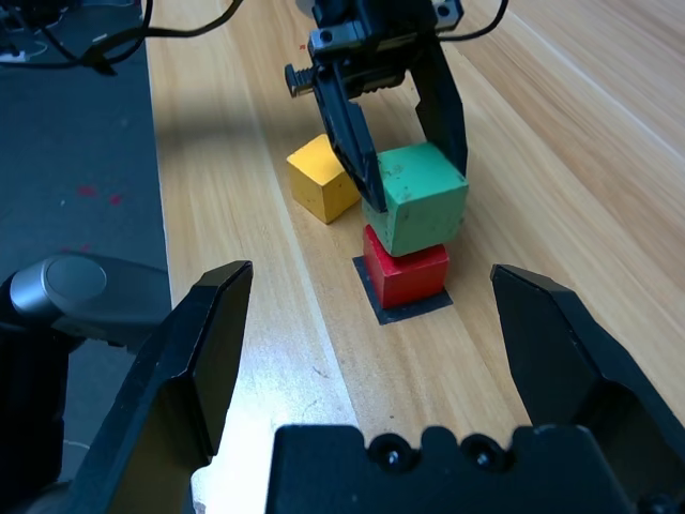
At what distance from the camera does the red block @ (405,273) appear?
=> 238mm
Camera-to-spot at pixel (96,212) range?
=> 1400mm
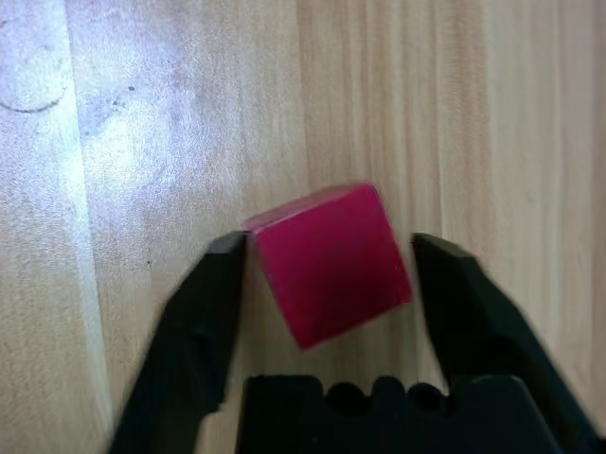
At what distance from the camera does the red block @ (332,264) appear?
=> 115mm
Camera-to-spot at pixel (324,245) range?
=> 113mm
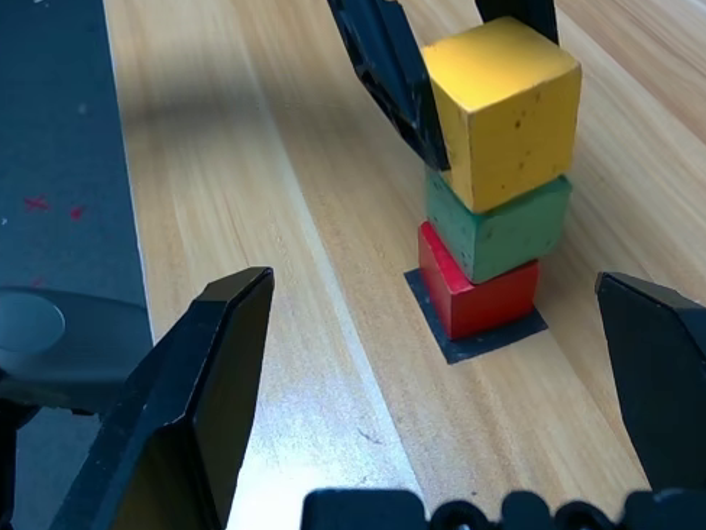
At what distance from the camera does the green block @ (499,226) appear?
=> 203mm
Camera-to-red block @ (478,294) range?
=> 229mm
